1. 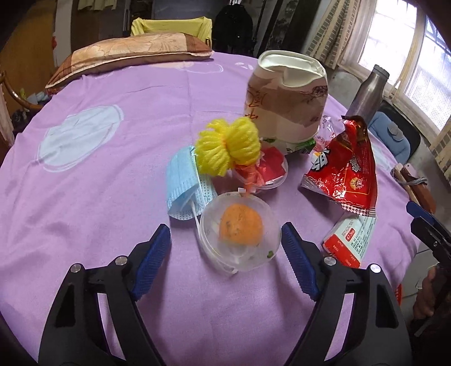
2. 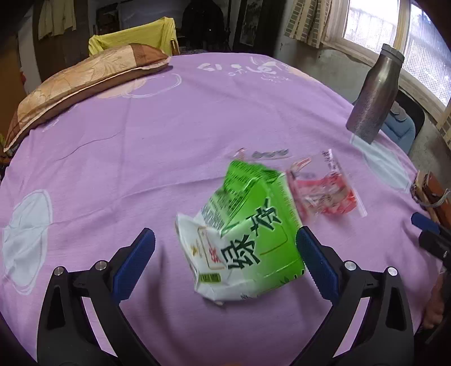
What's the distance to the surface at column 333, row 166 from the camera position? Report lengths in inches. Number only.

5.2

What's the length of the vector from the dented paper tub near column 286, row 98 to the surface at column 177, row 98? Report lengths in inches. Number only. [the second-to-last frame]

8.4

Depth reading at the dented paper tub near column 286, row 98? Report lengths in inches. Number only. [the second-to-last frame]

5.3

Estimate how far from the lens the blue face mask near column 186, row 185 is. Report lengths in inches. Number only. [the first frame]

4.6

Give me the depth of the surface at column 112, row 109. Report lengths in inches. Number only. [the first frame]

9.1

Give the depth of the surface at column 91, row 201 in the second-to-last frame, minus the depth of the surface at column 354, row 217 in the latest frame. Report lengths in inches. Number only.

-1.1

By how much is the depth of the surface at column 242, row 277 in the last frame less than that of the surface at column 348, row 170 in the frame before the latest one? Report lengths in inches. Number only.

2.8

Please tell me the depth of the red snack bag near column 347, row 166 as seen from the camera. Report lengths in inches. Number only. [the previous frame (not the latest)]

6.3

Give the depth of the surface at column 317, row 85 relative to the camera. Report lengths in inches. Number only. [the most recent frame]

16.4

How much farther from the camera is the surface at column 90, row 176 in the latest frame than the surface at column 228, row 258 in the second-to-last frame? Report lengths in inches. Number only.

2.5

